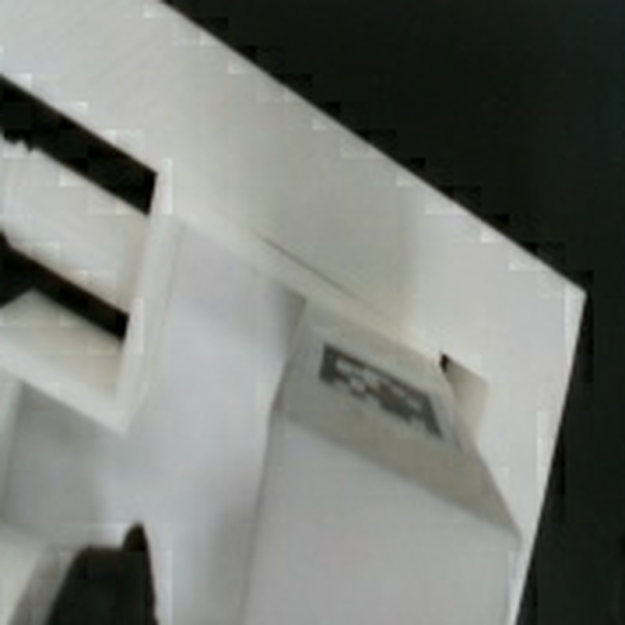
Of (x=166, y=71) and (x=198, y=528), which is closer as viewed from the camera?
(x=166, y=71)

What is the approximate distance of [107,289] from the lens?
136mm

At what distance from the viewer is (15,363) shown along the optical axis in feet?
0.411

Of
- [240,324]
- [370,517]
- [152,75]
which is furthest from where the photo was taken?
[240,324]

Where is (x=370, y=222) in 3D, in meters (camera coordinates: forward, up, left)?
(0.127, 0.012, -0.013)

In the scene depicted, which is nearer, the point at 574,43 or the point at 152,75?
the point at 152,75

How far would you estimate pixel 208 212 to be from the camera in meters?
0.125

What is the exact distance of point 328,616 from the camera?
0.065 metres

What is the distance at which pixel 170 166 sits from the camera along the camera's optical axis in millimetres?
123

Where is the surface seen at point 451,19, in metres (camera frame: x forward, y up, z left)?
(0.154, 0.047, -0.039)

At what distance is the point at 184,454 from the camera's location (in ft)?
0.506

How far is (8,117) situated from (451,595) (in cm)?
13.4

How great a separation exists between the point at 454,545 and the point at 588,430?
4.85 inches

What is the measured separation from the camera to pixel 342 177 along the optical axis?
4.94 inches

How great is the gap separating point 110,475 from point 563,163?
0.137 metres

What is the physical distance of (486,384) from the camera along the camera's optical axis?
134 mm

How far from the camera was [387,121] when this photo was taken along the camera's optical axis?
0.507 feet

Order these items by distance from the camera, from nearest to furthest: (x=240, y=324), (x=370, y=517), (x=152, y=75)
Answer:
1. (x=370, y=517)
2. (x=152, y=75)
3. (x=240, y=324)

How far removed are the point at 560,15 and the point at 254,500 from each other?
11.7 cm

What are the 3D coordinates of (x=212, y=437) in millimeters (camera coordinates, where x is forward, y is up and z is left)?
(154, -19, 27)

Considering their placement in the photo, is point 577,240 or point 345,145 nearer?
point 345,145
